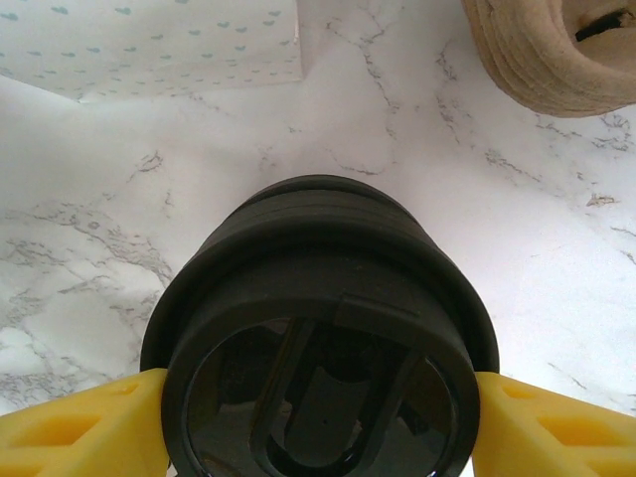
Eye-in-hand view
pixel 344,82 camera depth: 0.19 m
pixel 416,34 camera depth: 0.18 m
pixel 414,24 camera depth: 0.18 m
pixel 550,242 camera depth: 0.20 m
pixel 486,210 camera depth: 0.19 m
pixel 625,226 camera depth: 0.19 m
